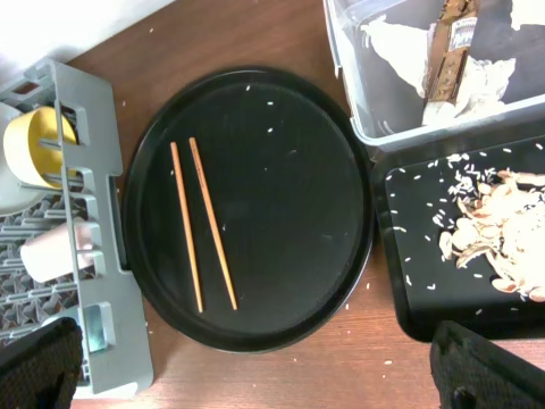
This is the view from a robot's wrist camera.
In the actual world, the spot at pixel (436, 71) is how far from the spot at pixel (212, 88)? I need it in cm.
27.9 cm
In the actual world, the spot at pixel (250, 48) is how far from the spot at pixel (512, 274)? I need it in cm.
40.3 cm
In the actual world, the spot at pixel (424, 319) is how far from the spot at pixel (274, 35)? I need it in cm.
38.7 cm
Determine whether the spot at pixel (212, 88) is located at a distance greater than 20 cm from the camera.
Yes
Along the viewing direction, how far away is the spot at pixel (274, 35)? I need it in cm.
48.3 cm
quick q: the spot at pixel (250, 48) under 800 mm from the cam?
Yes
